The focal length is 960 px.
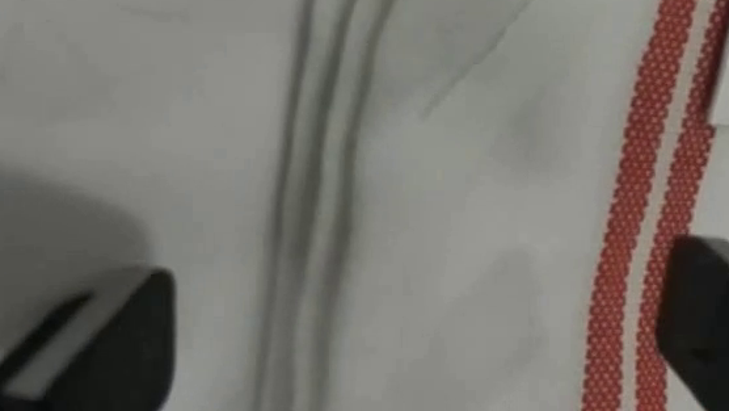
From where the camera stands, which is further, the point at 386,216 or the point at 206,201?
the point at 386,216

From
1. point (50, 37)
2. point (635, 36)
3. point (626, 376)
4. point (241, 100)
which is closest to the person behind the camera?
point (50, 37)

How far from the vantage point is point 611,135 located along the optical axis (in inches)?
7.66

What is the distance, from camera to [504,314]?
0.193 meters

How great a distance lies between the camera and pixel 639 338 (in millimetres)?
213

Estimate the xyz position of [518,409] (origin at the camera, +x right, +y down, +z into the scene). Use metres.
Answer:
(0.030, 0.041, 0.202)

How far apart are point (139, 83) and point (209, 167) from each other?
0.059ft

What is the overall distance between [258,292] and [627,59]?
8.4cm

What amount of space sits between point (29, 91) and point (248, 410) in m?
0.068

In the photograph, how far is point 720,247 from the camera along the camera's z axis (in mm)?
163

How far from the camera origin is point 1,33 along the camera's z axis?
0.121 meters

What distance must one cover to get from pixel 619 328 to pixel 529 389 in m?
0.023

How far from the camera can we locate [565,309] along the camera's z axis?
0.201 m

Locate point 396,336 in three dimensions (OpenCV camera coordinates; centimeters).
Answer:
(0.5, 2.4, 17.8)

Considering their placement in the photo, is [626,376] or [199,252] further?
[626,376]

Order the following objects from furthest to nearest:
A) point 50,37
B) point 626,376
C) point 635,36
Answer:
1. point 626,376
2. point 635,36
3. point 50,37

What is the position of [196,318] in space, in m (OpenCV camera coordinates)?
(-0.027, 0.018, 0.152)

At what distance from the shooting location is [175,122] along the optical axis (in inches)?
5.51

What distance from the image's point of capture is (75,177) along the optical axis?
13.3 centimetres

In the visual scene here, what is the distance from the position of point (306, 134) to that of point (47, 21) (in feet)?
0.153

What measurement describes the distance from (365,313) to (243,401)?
27mm

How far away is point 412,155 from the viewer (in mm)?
168

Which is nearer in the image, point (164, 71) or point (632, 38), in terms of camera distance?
point (164, 71)
